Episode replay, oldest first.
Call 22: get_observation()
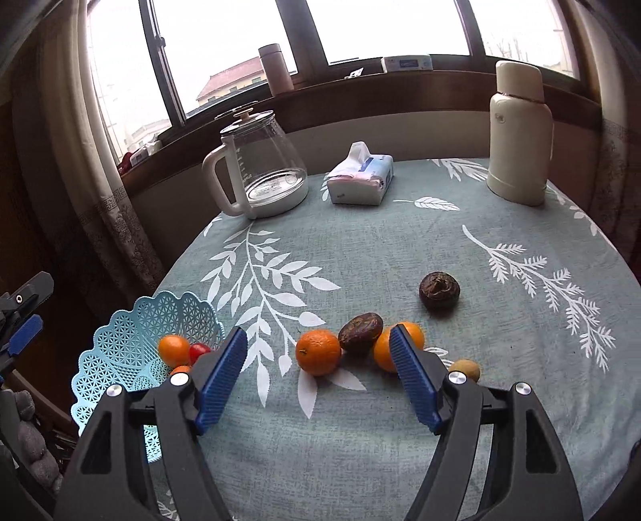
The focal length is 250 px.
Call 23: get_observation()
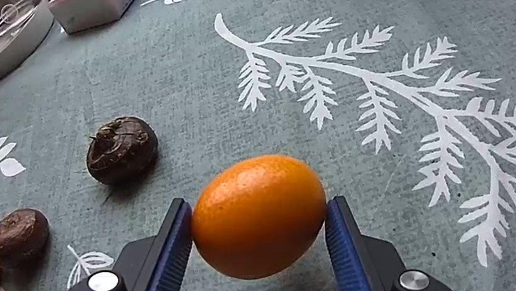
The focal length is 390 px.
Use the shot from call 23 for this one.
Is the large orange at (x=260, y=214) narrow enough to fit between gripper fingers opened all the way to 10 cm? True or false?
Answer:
True
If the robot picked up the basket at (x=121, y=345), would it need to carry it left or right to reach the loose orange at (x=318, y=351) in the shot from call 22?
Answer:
Right
